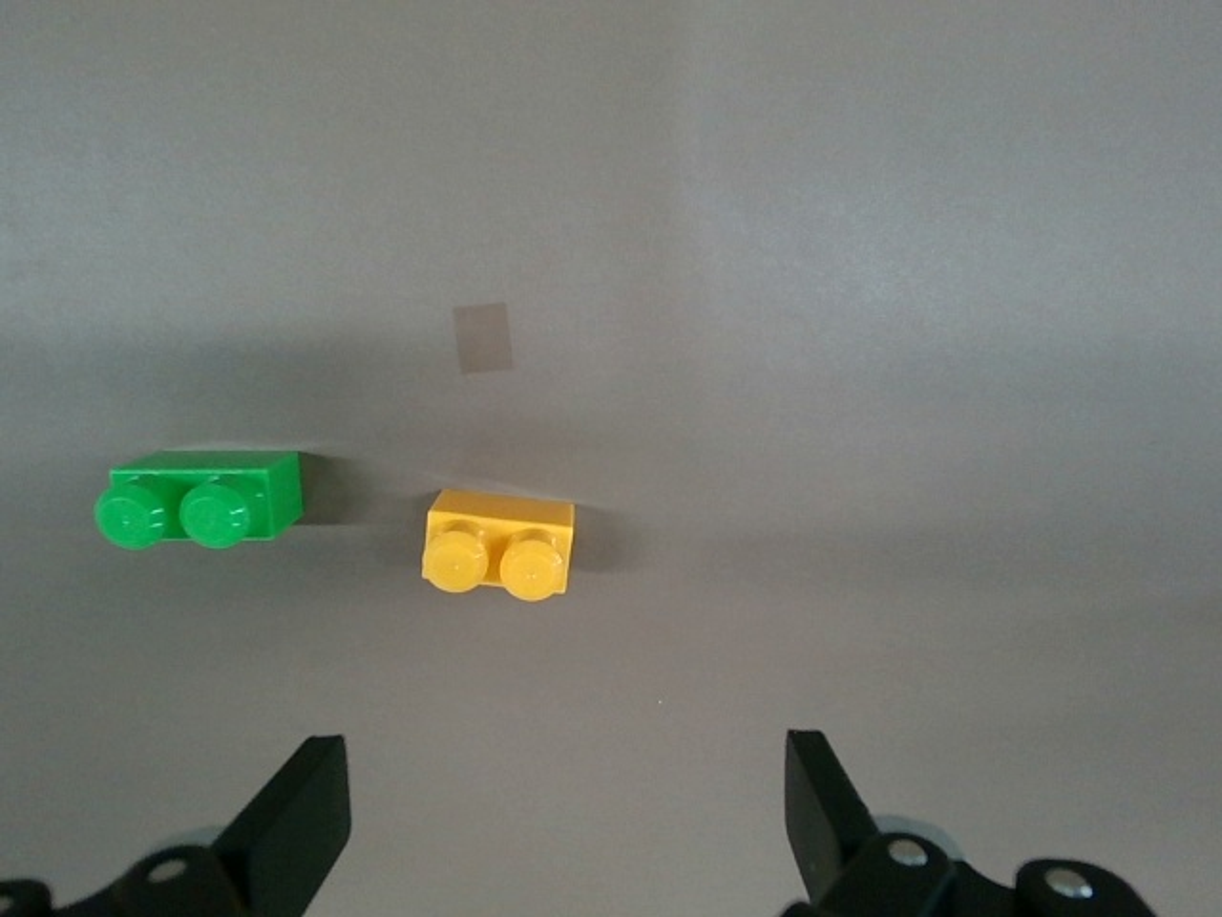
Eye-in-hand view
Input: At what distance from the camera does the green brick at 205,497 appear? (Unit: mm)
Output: 284 millimeters
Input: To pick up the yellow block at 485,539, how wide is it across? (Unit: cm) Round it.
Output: 6 centimeters
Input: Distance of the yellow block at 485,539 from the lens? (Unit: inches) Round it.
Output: 12 inches
